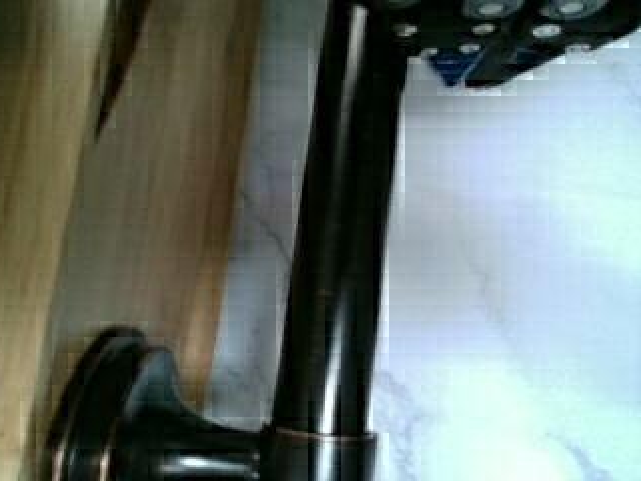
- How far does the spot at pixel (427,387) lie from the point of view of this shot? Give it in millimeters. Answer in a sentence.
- The estimated depth of the spot at pixel (427,387) from the camera is 198 millimeters.
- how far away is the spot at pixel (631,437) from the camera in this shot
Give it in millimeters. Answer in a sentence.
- Along the camera's viewing axis, the spot at pixel (631,437) is 193 millimeters out.
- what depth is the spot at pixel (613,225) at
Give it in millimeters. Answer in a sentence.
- Relative to the camera, the spot at pixel (613,225) sits at a depth of 207 millimeters.
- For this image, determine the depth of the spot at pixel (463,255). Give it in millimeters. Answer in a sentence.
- Seen from the camera, the spot at pixel (463,255) lies at a depth of 207 millimeters.
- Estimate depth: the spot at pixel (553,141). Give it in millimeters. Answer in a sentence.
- As far as I can tell, the spot at pixel (553,141) is 213 millimeters from the camera.
